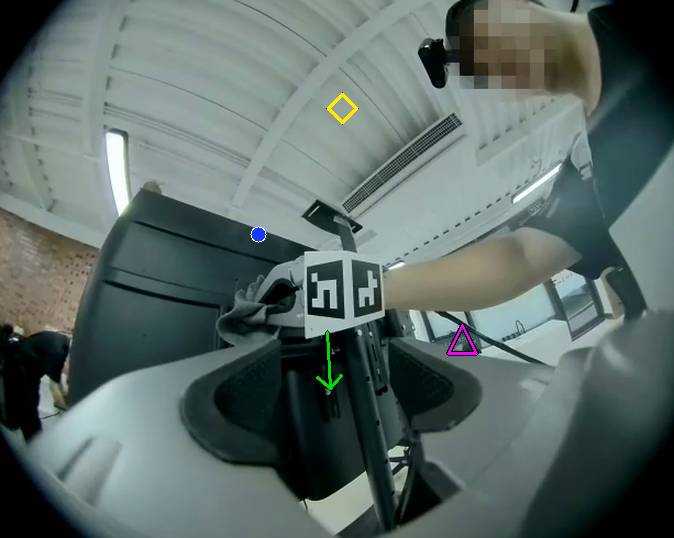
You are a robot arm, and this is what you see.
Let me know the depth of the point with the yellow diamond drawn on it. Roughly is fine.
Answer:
About 996 millimeters.
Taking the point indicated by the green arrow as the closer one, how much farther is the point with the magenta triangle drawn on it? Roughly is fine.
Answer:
About 2519 millimeters.
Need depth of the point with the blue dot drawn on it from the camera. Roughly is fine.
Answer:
About 453 millimeters.
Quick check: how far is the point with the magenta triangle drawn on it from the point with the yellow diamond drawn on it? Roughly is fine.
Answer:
About 4226 millimeters.
